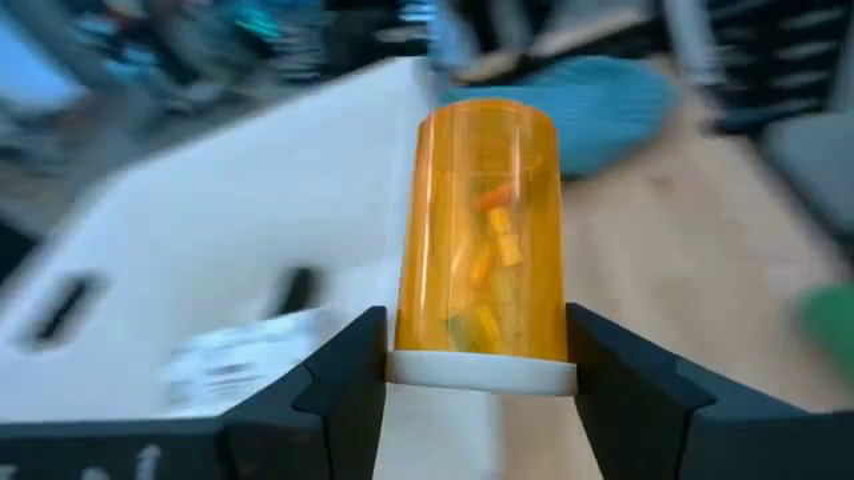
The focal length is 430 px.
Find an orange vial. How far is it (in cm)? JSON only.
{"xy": [490, 234], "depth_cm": 9.8}
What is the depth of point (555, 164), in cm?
11.4
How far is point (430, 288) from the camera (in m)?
0.10
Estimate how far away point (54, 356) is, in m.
0.37
